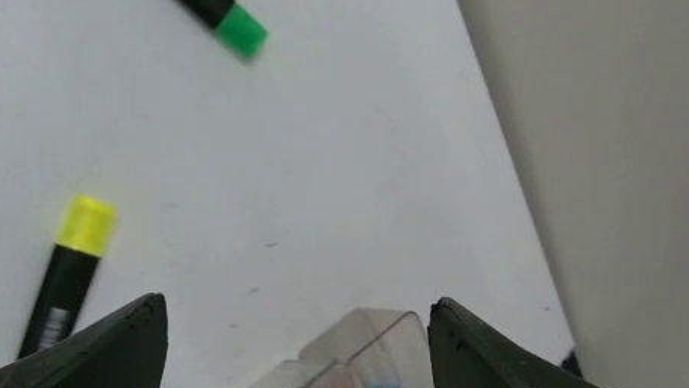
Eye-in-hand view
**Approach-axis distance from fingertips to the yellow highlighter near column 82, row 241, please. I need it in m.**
Around 0.140 m to go.

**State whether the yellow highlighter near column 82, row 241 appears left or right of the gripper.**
From what I can see, left.

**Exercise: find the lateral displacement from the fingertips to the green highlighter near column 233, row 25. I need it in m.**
Looks like 0.056 m left.

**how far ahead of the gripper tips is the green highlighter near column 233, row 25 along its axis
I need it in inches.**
11.7 in along the approach axis.

